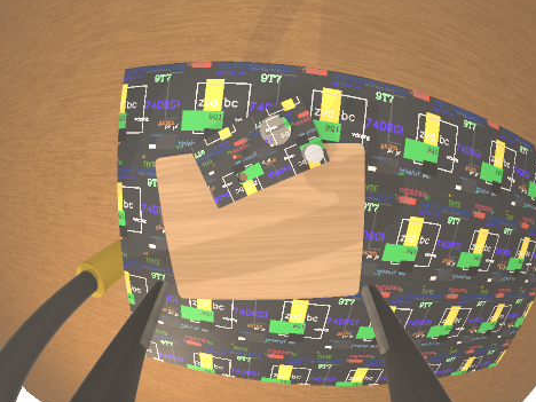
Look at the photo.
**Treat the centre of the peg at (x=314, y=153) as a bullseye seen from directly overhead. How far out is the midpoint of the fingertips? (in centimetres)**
7

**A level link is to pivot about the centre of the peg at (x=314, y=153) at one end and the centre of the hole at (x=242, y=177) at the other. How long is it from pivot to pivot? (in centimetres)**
11

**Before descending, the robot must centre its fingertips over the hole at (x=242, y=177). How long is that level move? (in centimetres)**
6

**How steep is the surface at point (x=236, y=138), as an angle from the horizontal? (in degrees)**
0

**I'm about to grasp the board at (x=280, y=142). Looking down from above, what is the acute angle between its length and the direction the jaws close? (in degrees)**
25

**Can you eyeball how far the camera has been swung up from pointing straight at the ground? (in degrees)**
12

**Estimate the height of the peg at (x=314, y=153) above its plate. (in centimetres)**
6

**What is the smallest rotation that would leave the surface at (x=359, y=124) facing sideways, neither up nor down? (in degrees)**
90

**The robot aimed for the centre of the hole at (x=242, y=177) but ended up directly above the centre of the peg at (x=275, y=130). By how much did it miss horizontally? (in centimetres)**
9

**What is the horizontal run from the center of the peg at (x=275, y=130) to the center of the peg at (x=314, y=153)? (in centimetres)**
6

